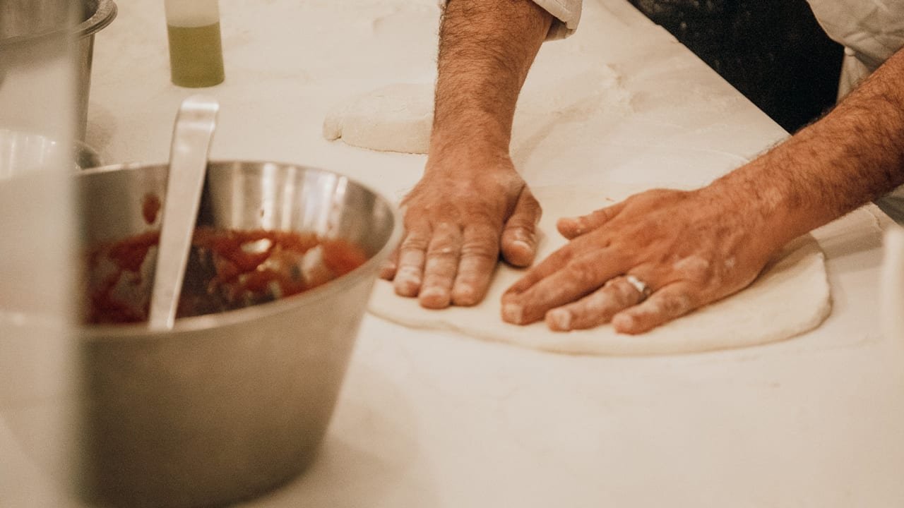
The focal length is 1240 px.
Which one is deeper in the image, the ball of dough near <385, 118> or the flattened pizza dough near <691, 333>?
[A] the ball of dough
[B] the flattened pizza dough
[A]
Give your best guess for how wide the metal pot near <226, 360> is.
[A] 21.3 cm
[B] 38.1 cm
[C] 6.7 cm
[D] 11.9 cm
[A]
Given the metal pot near <226, 360> and the tomato sauce near <213, 270>, return the one closer to the camera.
[A] the metal pot
[B] the tomato sauce
[A]
how long is the flattened pizza dough near <691, 333>
[A] 134.5 cm
[B] 69.7 cm
[C] 36.1 cm
[D] 18.7 cm
[C]
